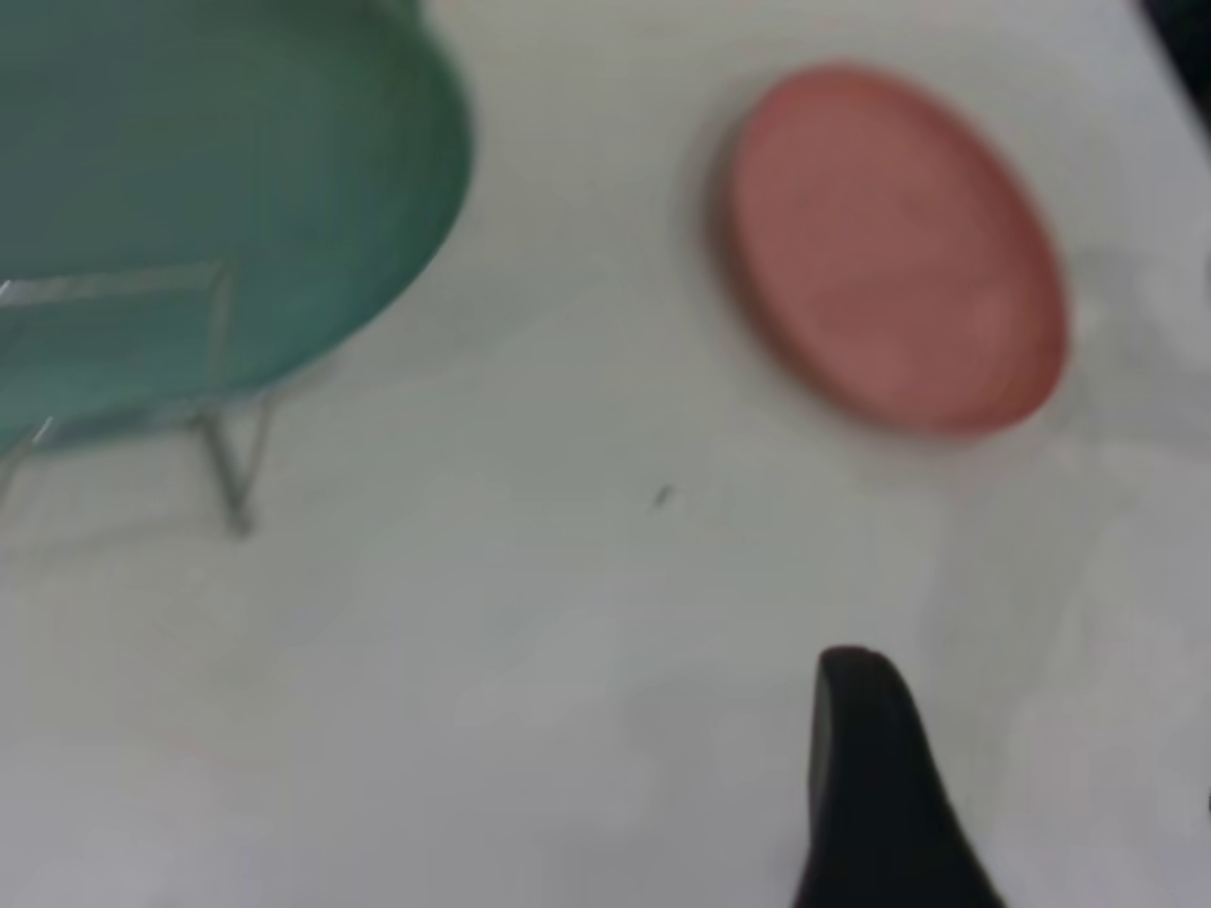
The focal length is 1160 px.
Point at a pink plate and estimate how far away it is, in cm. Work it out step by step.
Location: (897, 260)
Opposite edges: (751, 116), (1040, 405)
Size in pixels = √((1040 − 751)² + (405 − 116)²) = 409 px
True size ≈ 17.1 cm
Depth = focal length × true size / size in pixels = 1160 × 17.1 / 409 = 48.5 cm
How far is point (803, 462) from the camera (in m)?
0.444
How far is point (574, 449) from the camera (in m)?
0.406
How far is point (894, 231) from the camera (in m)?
0.507
